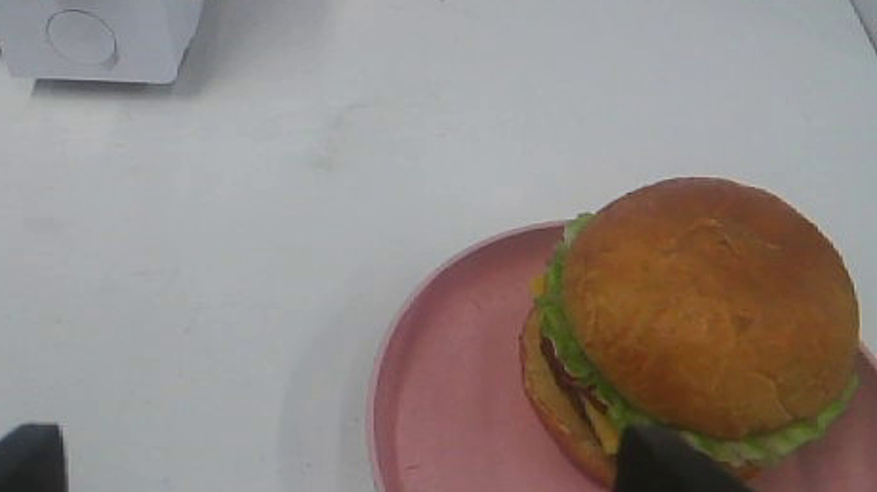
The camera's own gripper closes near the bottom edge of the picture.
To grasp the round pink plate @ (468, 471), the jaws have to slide right.
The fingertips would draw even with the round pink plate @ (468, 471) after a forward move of 21.4 centimetres.
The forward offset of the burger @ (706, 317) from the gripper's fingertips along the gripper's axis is 17.4 centimetres.
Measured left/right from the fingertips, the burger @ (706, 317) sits 12.0 centimetres to the right.
